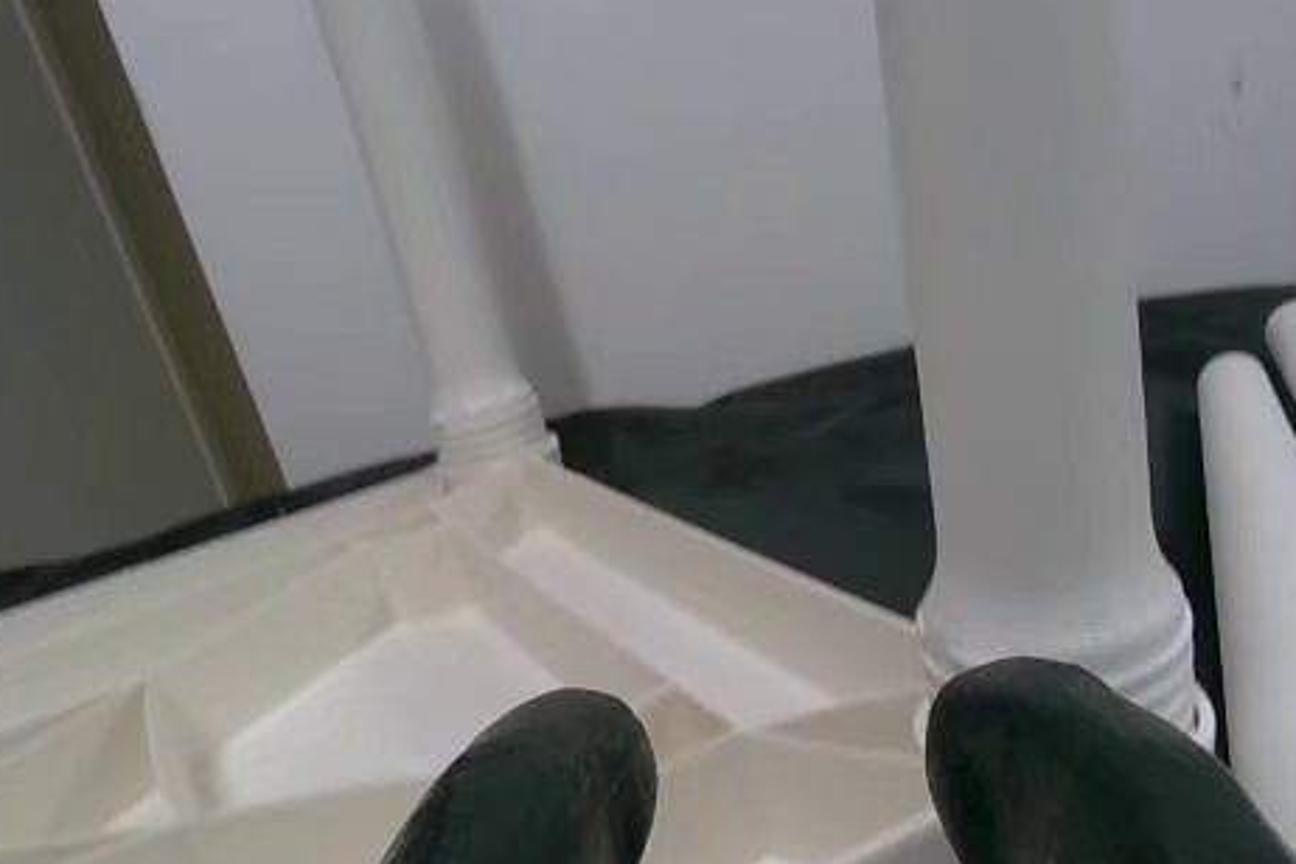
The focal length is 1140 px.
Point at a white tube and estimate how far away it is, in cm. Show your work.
Position in the image: (483, 408)
Edge pixels: (381, 212), (468, 188)
Apparent size = √((468 - 381)² + (212 - 188)²) = 90 px
True size ≈ 4.1 cm
Depth = focal length · true size / apparent size = 1140 · 4.1 / 90 = 51.9 cm
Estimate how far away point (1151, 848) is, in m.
0.067
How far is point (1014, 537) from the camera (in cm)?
20.4
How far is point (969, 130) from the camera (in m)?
0.180
